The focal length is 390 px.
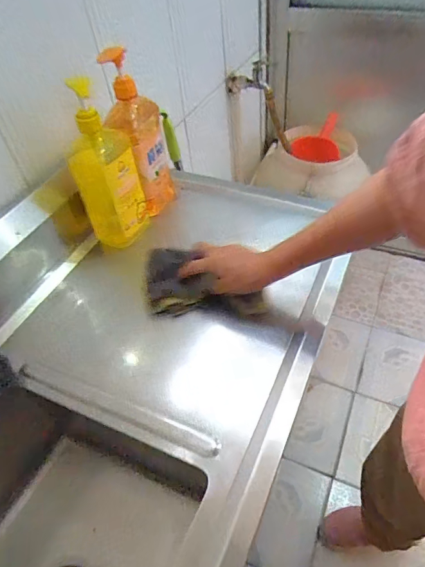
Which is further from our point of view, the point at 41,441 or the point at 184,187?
the point at 184,187

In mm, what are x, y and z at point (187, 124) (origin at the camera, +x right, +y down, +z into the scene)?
(-78, -499, 1240)

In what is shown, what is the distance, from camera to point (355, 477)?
3.708ft

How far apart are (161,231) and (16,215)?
0.259 meters

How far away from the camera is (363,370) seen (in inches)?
54.94

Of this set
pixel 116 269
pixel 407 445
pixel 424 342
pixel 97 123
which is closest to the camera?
pixel 407 445

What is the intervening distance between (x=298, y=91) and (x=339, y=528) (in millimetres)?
1343

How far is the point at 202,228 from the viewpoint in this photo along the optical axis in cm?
83.0

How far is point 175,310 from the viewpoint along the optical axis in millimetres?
590

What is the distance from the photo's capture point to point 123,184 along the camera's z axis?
2.050 ft

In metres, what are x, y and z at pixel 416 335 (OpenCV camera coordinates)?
(0.784, 0.201, 1.447)

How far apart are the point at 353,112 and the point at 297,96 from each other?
0.844ft

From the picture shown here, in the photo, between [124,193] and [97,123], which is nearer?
[97,123]

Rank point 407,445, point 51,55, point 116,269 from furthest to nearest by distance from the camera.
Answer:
point 51,55 > point 116,269 > point 407,445

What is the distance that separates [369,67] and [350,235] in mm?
1133

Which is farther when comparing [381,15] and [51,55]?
[381,15]

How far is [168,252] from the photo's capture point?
0.636m

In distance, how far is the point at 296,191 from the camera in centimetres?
126.3

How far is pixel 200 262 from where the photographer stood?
0.576 metres

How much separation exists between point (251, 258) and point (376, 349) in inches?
43.52

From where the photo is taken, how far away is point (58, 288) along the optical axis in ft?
2.142

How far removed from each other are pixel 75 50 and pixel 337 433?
4.226 ft

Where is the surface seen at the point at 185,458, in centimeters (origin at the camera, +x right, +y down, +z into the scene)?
(-3.2, 20.7, 45.0)
